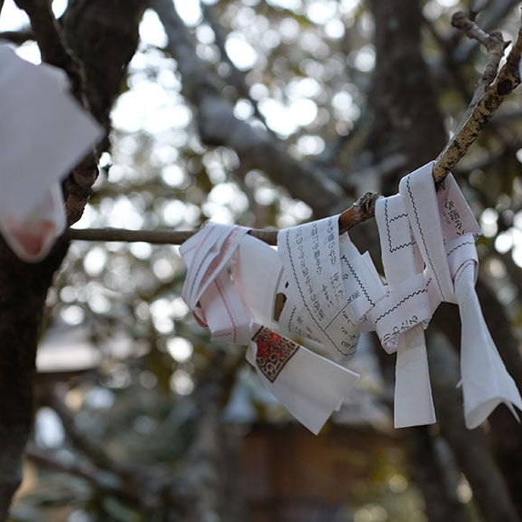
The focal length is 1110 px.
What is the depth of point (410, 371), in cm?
49.5
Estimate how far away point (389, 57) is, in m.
1.015
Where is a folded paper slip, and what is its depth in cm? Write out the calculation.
Pixel: (428, 283)
Edge pixels: (414, 172), (468, 426)
Size in the image = √((468 - 414)² + (426 - 172)²) = 260 px
Physical size ≈ 11.7 cm
Depth = focal length · physical size / size in the image = 1110 · 11.7 / 260 = 50.0 cm
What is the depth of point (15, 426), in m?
0.654
